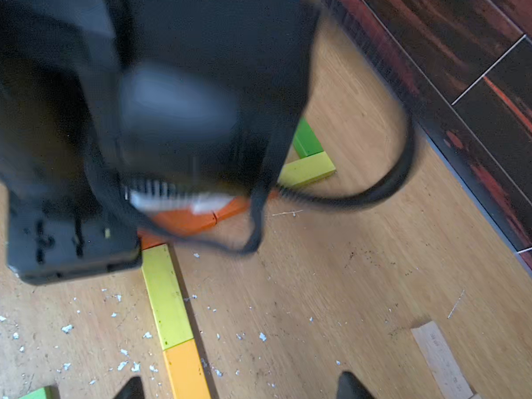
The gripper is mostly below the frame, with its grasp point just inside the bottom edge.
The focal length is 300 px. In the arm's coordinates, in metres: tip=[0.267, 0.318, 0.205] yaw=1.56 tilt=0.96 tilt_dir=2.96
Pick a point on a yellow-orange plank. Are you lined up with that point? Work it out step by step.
Yellow-orange plank: pixel (188, 389)
Spot straight below the gripper: (184, 387)
Gap right in the picture ≈ 0.004 m
Gap up in the picture ≈ -0.001 m
Picture right, in the arm's axes = (cos(yaw), sin(yaw)) = (cos(1.56), sin(1.56)) = (0.011, 1.000)
Picture up, in the arm's axes = (-sin(yaw), cos(yaw)) = (-1.000, 0.011)
Move = gap right × picture right + gap up × picture up = 0.004 × (0.011, 1.000) + (-0.001) × (-1.000, 0.011) = (0.001, 0.004) m
Goal = tip + move = (0.267, 0.318) + (0.001, 0.004) = (0.268, 0.322) m
Length of the move = √(0.001² + 0.004²) = 0.004 m
Lined up (within 0.02 m)? 0.004 < 0.02, so yes
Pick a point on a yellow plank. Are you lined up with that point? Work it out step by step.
Yellow plank: pixel (168, 298)
Spot straight below the gripper: (184, 387)
Gap right in the picture ≈ -0.022 m
Gap up in the picture ≈ 0.070 m
Picture right, in the arm's axes = (cos(yaw), sin(yaw)) = (cos(1.56), sin(1.56)) = (0.011, 1.000)
Picture up, in the arm's axes = (-sin(yaw), cos(yaw)) = (-1.000, 0.011)
Move = gap right × picture right + gap up × picture up = -0.022 × (0.011, 1.000) + 0.070 × (-1.000, 0.011) = (-0.070, -0.021) m
Goal = tip + move = (0.267, 0.318) + (-0.070, -0.021) = (0.197, 0.297) m
Length of the move = √((-0.070)² + (-0.021)²) = 0.073 m
Lined up (within 0.02 m)? 0.073 ≥ 0.02, so no
